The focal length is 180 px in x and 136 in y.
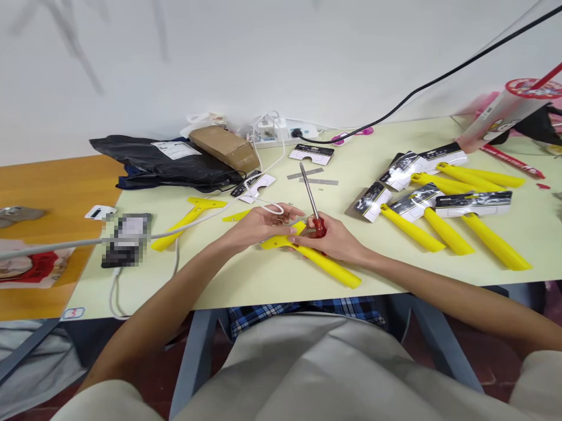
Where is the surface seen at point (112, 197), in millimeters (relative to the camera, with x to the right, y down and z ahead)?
(-590, -62, 694)

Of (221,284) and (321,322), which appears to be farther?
(321,322)

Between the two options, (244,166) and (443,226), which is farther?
(244,166)

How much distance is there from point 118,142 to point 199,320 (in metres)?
0.612

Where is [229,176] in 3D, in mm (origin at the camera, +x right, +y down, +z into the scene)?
(-130, -113, 478)

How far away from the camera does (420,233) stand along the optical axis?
1.146 feet

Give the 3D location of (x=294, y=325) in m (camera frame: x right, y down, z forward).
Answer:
(0.031, 0.350, 0.430)

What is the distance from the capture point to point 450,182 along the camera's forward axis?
15.74 inches

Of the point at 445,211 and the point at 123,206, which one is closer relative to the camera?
the point at 445,211

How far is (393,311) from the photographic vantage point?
20.51 inches

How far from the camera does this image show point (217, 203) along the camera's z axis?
0.476m

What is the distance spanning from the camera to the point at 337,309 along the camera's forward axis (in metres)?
0.457

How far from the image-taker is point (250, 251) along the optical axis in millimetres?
395

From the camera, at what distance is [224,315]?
0.523 m

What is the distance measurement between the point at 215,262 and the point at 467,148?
0.691 m

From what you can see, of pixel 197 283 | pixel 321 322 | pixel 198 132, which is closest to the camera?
pixel 197 283

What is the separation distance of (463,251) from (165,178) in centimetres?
60.3

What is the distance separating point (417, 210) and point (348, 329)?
36.4 cm

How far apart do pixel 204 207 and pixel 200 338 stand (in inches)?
15.34

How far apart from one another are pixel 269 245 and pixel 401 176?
36.3cm

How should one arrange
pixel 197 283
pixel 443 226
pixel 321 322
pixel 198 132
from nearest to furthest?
pixel 197 283 < pixel 443 226 < pixel 321 322 < pixel 198 132

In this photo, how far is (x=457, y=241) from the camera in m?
0.329

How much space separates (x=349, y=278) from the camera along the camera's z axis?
0.317m
